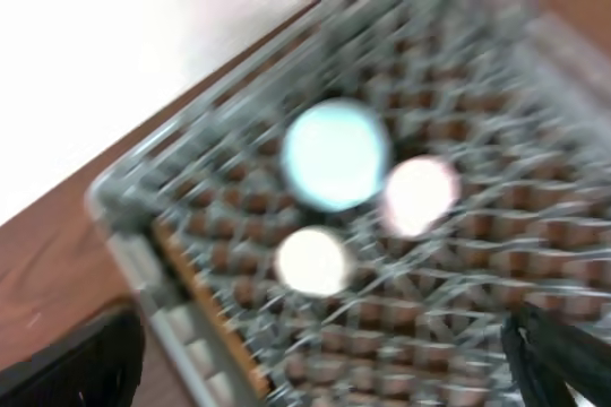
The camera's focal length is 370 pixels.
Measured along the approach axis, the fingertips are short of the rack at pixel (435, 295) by 26 centimetres.
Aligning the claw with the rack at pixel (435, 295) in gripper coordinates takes 13 centimetres right and 19 centimetres down.
